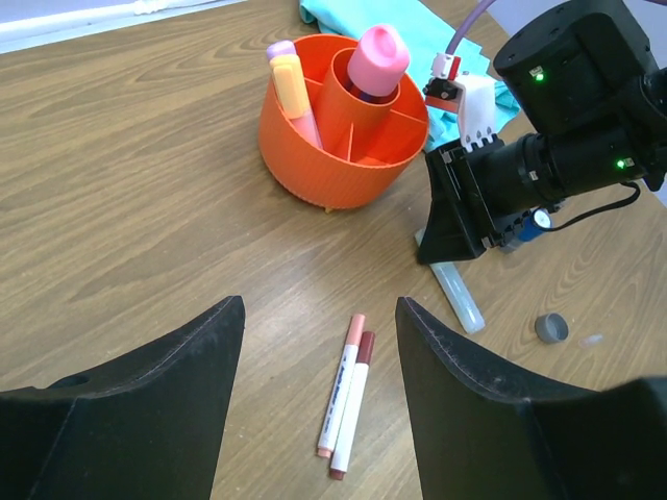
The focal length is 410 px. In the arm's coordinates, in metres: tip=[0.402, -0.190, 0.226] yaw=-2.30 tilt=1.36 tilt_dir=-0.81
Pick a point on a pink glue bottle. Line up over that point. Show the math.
Pink glue bottle: at (377, 57)
Going straight down, the gripper lands at: (242, 390)
Error right in the picture ≈ 0.056 m
Error up in the picture ≈ 0.216 m
Picture right, in the arm's axes = (cos(yaw), sin(yaw)) = (cos(-2.30), sin(-2.30)) = (-0.666, -0.746)
Picture up, in the arm's axes = (-sin(yaw), cos(yaw)) = (0.746, -0.666)
Move = error right × picture right + error up × picture up = 0.056 × (-0.666, -0.746) + 0.216 × (0.746, -0.666) = (0.124, -0.186) m
Goal = tip + move = (0.402, -0.190) + (0.124, -0.186) = (0.526, -0.376) m
Length of the move = √(0.124² + (-0.186)²) = 0.224 m
Lined up before moving (within 0.02 m)? 0.224 ≥ 0.02, so no
